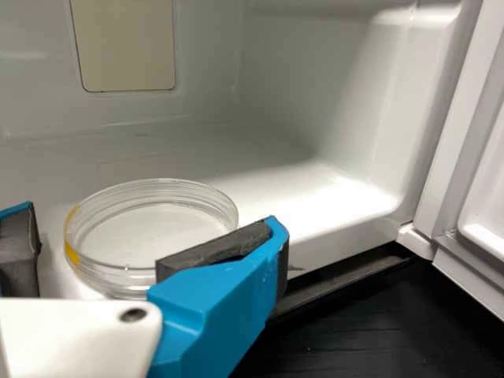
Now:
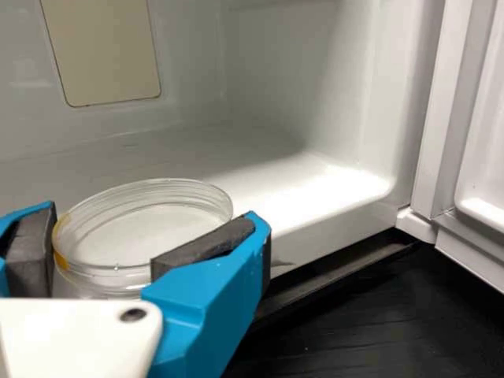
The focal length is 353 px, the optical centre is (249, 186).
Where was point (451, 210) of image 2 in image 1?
[453, 232]
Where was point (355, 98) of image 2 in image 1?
[372, 117]
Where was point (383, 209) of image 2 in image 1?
[387, 224]
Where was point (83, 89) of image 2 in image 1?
[100, 75]
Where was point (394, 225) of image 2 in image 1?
[394, 239]
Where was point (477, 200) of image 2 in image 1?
[479, 227]
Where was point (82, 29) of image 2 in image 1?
[105, 16]
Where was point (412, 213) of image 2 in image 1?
[413, 229]
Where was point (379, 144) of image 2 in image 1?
[390, 164]
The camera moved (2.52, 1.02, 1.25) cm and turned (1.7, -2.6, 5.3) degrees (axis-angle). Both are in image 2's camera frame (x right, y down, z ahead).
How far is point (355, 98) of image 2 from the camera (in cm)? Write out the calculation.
Match in image 1: (372, 117)
Lens distortion: small
With the camera's turn undone = (372, 117) rotated by (-1.7, 2.6, -5.3) degrees = (383, 115)
Disparity in x = 383 − 355 = 28 px
Pixels from centre = 383 − 249 = 134 px
Depth = (focal length × move right − pixels from centre × move ahead) ÷ disparity = (353 × 2.52 − 134 × 1.25) ÷ 28 = (889.56 − 167.5) ÷ 28 = 722.06 ÷ 28 = 25.8 cm
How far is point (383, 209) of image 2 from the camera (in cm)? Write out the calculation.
Match in image 1: (387, 224)
Lens distortion: small
With the camera's turn undone = (387, 224) rotated by (-1.7, 2.6, -5.3) degrees = (410, 221)
Disparity in x = 410 − 383 = 27 px
Pixels from centre = 410 − 249 = 161 px
Depth = (focal length × move right − pixels from centre × move ahead) ÷ disparity = (353 × 2.52 − 161 × 1.25) ÷ 27 = (889.56 − 201.25) ÷ 27 = 688.31 ÷ 27 = 25.5 cm
